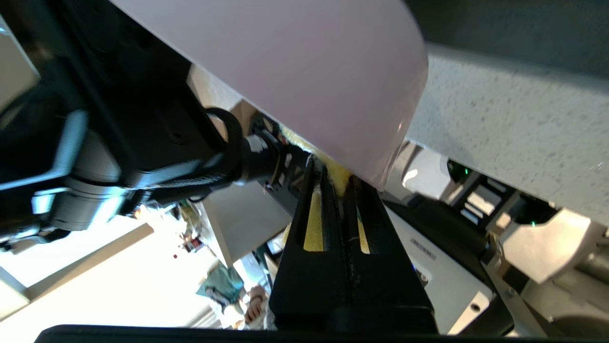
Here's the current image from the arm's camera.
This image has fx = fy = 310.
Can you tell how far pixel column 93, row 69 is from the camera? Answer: 14.1 centimetres
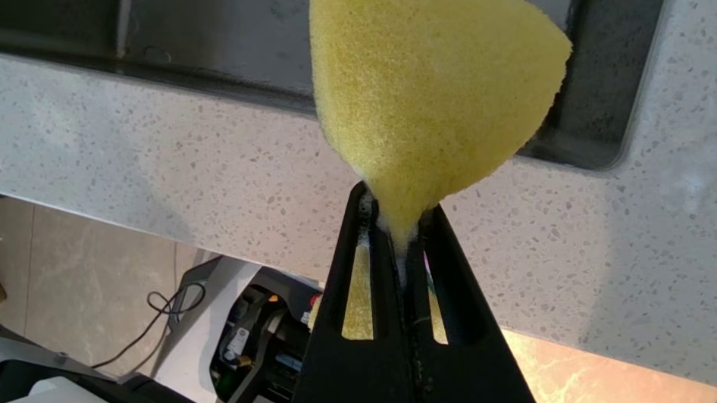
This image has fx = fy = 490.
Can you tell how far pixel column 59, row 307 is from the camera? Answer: 141.1 centimetres
